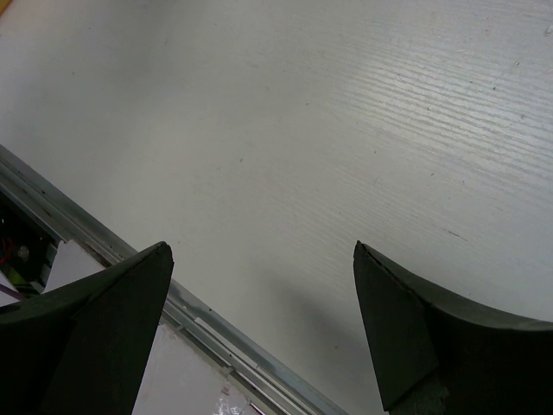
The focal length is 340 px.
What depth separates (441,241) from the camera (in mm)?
223

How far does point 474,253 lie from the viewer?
0.214 metres

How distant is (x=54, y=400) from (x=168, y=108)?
11.52 inches

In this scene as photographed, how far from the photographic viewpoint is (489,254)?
21.0 centimetres

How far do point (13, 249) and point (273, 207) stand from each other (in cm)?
37.1

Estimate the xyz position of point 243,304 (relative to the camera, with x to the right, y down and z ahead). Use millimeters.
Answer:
(-29, 80, 294)

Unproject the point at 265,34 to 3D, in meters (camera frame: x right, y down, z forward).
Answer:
(-0.009, -0.146, 0.275)

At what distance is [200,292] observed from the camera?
315mm

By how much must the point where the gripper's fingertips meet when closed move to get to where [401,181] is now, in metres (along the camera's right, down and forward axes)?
(0.092, -0.038, 0.083)

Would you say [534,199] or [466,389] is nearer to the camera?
[466,389]

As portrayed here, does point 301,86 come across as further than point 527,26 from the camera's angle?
Yes

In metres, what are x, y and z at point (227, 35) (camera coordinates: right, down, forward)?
(-0.043, -0.153, 0.291)

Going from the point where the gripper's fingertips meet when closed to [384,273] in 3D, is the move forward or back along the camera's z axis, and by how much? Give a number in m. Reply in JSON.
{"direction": "back", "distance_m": 0.041}

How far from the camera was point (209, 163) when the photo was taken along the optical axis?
0.305 meters

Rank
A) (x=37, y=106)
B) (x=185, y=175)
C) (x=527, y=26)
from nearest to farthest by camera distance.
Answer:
(x=527, y=26), (x=185, y=175), (x=37, y=106)

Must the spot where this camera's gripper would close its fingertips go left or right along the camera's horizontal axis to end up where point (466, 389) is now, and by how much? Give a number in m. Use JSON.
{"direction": "right", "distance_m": 0.043}

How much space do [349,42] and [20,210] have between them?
0.450 metres

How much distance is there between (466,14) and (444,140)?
80 mm

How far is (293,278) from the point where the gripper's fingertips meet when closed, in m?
0.129

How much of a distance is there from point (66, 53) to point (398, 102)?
0.384 metres

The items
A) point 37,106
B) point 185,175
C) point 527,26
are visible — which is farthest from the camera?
point 37,106

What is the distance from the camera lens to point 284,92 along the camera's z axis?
27.0 centimetres

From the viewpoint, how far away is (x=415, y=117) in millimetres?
227

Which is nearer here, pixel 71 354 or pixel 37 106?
pixel 71 354

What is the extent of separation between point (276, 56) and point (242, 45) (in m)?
0.035

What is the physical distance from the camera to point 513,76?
20.2cm

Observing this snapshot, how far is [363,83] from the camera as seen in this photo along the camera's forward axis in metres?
0.242
